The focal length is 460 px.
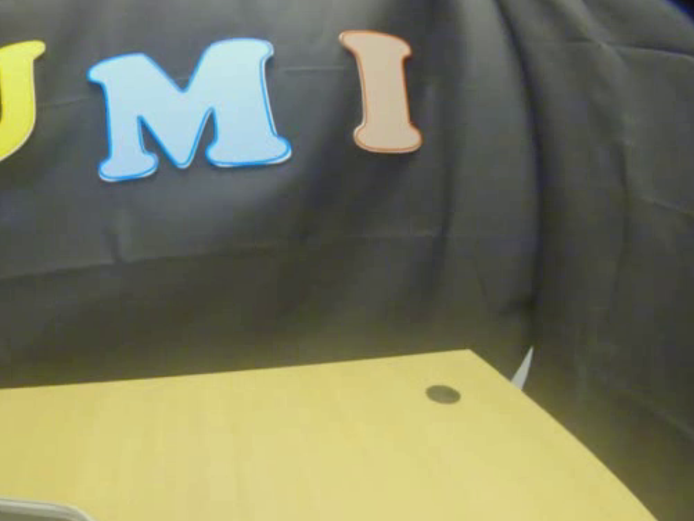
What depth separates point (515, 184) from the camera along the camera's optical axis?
0.873 m

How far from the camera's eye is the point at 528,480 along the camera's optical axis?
44.8cm

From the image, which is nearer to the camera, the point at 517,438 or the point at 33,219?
the point at 517,438

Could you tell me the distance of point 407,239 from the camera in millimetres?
831

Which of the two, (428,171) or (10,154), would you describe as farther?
(428,171)

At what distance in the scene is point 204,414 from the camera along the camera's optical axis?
1.725 ft

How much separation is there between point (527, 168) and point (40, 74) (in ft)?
3.094

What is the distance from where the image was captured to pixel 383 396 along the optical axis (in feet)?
2.040

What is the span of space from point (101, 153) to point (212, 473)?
60.2 cm

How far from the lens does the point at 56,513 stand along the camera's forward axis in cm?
24.5

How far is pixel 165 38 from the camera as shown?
2.164 ft

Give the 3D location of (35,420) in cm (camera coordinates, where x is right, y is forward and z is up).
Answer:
(-41.7, 45.0, -23.6)

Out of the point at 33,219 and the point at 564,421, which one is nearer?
the point at 33,219

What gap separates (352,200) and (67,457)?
0.644 m

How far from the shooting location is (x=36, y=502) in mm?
246

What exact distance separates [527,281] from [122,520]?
2.915 ft

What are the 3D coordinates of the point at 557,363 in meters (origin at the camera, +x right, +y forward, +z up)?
(0.452, 0.823, -0.196)

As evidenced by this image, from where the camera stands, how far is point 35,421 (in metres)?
0.446

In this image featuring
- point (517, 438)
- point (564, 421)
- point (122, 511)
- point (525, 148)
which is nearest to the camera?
point (122, 511)

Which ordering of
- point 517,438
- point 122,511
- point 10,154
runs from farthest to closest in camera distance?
point 10,154 > point 517,438 > point 122,511

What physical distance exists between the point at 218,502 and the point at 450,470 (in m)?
0.273

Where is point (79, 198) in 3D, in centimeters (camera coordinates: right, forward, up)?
(-43.2, 64.8, 14.2)

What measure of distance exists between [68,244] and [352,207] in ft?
1.642
